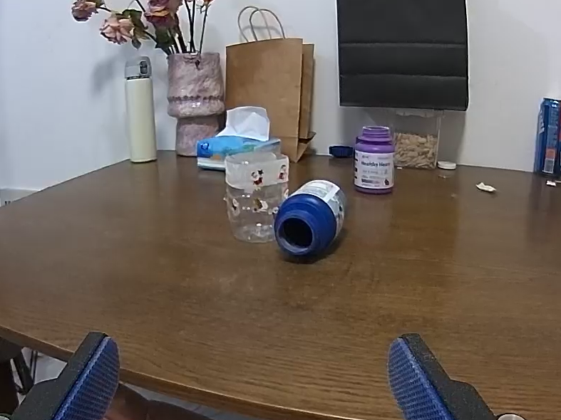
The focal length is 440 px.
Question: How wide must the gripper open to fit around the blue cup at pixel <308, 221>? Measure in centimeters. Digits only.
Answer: 6.1

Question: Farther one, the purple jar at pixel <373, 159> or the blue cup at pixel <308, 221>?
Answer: purple jar

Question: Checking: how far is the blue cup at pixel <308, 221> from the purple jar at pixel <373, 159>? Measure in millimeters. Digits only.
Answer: 282

